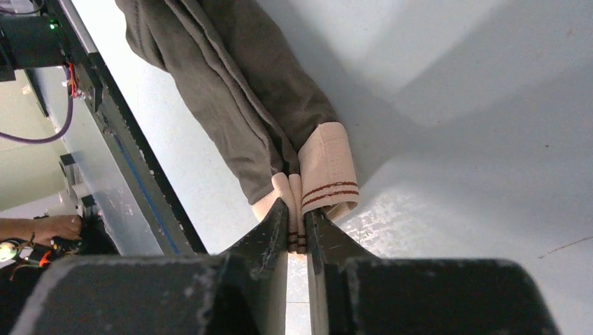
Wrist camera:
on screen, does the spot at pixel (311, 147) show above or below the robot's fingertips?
Above.

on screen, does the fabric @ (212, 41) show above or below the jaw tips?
Above.

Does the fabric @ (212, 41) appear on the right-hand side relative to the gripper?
No.

